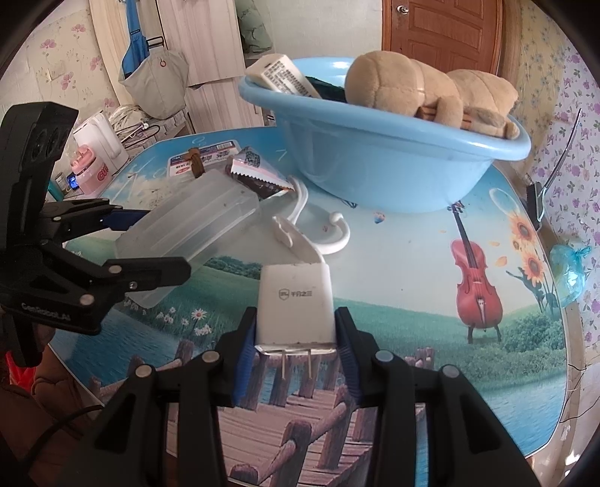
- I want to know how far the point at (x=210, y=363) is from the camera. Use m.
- 0.07 m
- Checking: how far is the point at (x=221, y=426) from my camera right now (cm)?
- 9 cm
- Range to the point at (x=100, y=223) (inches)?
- 5 in
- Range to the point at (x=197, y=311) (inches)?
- 5 in
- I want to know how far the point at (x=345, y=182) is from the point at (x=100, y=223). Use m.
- 0.19 m
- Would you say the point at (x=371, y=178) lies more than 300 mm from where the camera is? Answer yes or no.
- no
